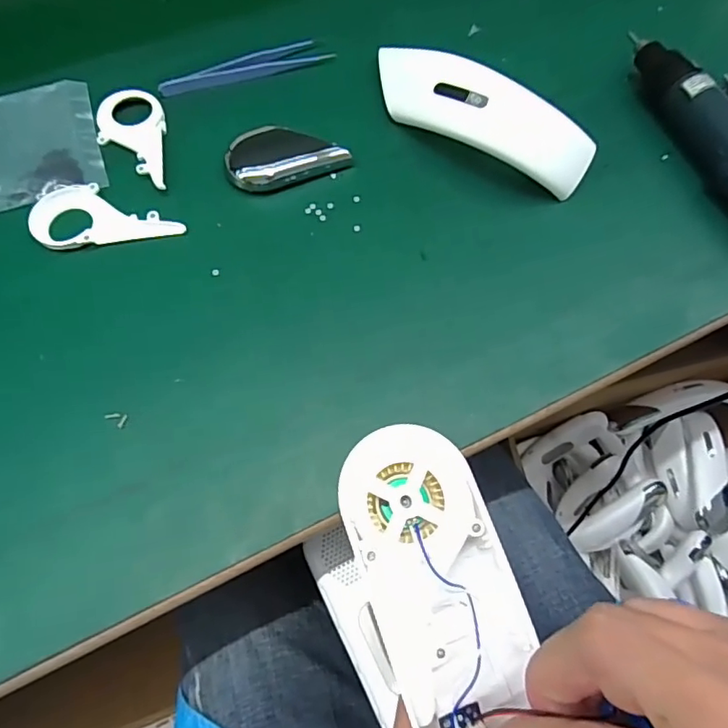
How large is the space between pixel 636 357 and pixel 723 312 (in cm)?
7.2

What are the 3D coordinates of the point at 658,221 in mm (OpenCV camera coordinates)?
(198, -96, 360)

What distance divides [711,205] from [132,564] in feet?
1.374

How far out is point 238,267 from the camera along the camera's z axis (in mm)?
336

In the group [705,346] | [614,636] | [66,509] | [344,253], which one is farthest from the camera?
[705,346]

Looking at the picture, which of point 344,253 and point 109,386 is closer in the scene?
point 109,386

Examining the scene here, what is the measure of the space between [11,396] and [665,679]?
331 mm

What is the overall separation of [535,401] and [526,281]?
8.4 centimetres

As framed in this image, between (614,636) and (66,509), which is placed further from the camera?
(66,509)

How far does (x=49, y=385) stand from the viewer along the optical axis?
305mm

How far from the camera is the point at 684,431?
34.54 inches

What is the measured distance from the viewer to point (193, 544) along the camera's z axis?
27.2 centimetres

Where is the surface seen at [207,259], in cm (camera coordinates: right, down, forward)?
(-9.9, -6.6, 33.8)

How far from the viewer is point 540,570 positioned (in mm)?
409

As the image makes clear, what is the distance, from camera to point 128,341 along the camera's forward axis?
31.5 cm

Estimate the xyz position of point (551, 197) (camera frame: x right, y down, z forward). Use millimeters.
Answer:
(127, -113, 361)

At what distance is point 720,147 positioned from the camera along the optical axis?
0.354 metres

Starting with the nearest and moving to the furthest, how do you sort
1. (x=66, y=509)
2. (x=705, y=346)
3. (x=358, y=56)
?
1. (x=66, y=509)
2. (x=358, y=56)
3. (x=705, y=346)

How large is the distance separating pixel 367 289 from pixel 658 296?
0.600 ft

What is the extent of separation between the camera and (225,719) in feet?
1.222

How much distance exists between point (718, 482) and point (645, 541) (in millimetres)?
161

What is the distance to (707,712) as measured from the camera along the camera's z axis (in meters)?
0.146

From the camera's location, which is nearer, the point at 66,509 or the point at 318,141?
the point at 66,509
